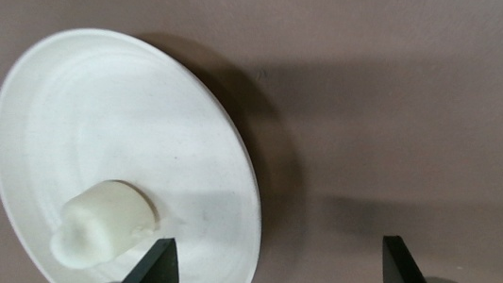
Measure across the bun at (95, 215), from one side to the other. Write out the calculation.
Actual size ≈ 4.6 cm
Opposite edges: (82, 193), (118, 256)
Size in the image = √((118 - 82)² + (256 - 193)²) = 73 px
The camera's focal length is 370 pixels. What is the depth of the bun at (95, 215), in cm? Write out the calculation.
Distance from the camera = focal length × actual size / size in the image = 370 × 4.6 / 73 = 23.3 cm
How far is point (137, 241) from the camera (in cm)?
24.3
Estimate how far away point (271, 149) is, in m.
0.205
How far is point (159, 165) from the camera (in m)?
0.230
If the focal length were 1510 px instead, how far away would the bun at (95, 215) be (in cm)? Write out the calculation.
Distance from the camera = focal length × actual size / size in the image = 1510 × 4.6 / 73 = 95.2 cm
